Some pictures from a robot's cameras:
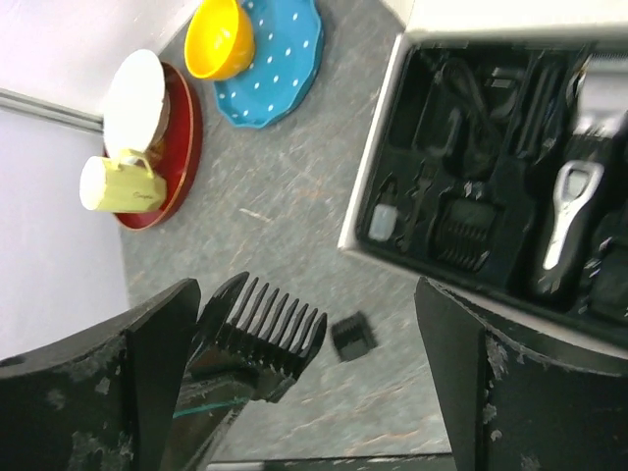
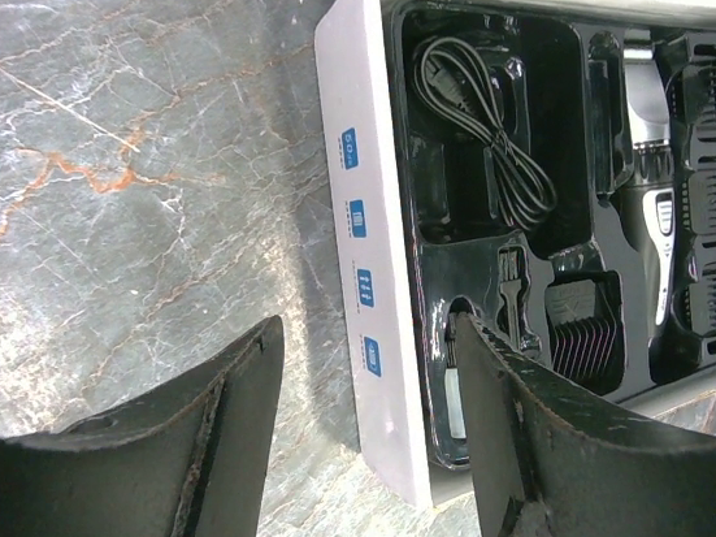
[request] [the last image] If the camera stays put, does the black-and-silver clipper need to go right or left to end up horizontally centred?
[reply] Left
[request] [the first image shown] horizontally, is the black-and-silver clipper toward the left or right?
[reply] Right
